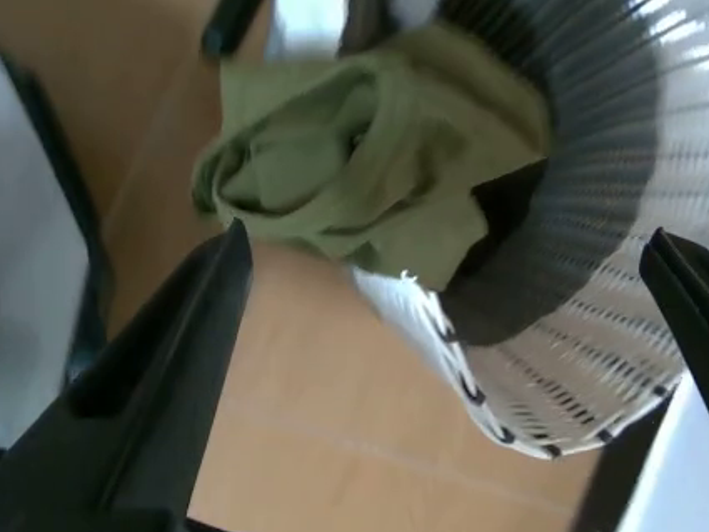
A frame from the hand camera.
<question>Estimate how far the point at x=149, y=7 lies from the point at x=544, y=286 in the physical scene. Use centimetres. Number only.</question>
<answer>51.7</answer>
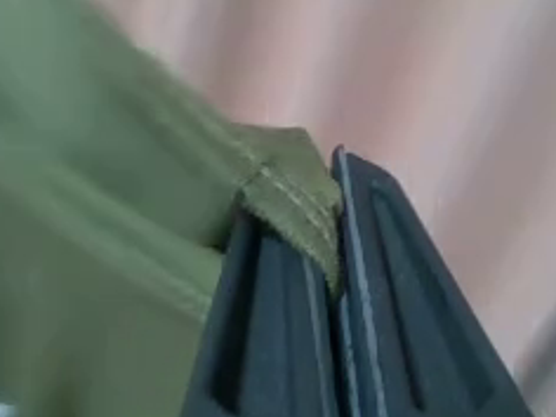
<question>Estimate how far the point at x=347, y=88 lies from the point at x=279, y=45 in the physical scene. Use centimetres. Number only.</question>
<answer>9.9</answer>
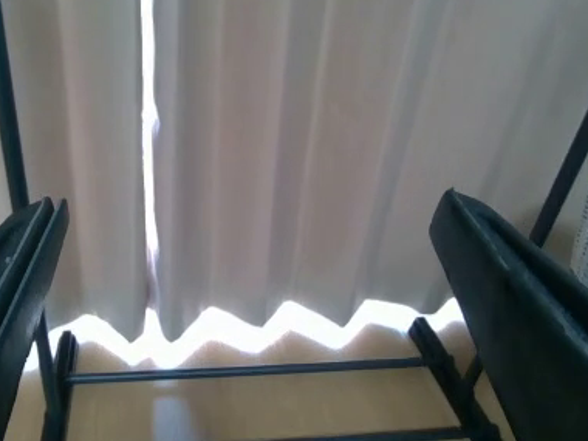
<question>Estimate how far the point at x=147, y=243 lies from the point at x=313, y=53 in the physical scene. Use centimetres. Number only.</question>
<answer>42.6</answer>
